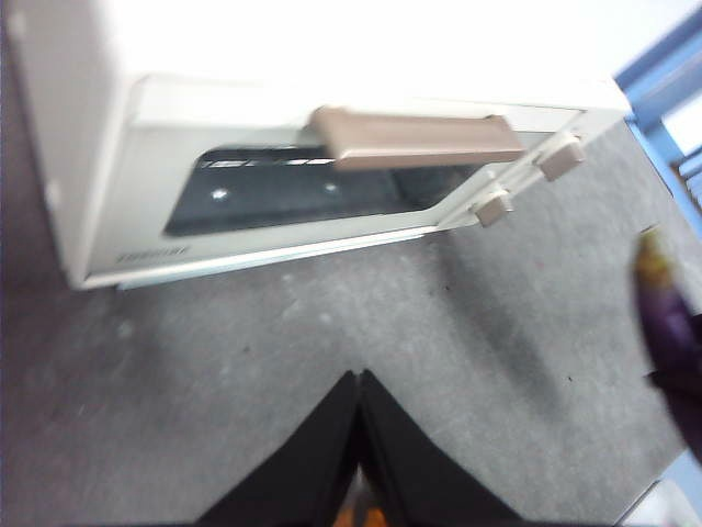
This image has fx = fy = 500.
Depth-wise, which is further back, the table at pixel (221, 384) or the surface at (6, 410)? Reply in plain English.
That's the table at pixel (221, 384).
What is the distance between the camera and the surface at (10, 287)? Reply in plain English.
I'd say 12 inches.
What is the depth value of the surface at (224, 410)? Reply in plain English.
I'd say 13 inches.
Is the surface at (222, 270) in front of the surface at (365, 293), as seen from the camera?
Yes
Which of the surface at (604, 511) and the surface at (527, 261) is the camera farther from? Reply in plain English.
I think the surface at (527, 261).
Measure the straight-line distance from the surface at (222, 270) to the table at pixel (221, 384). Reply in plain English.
About 3 inches apart.
